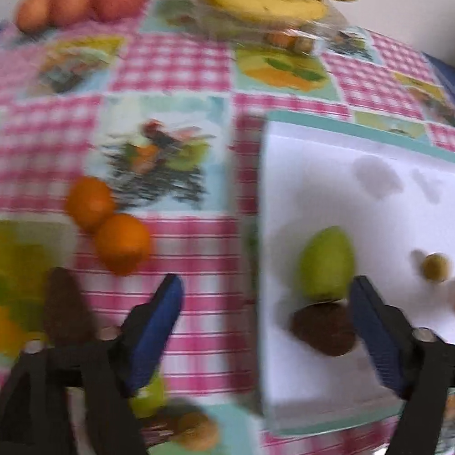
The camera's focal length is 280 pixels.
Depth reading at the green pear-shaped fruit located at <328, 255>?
0.162 m
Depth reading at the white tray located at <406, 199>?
0.243 m
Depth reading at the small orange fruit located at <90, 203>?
0.154 m
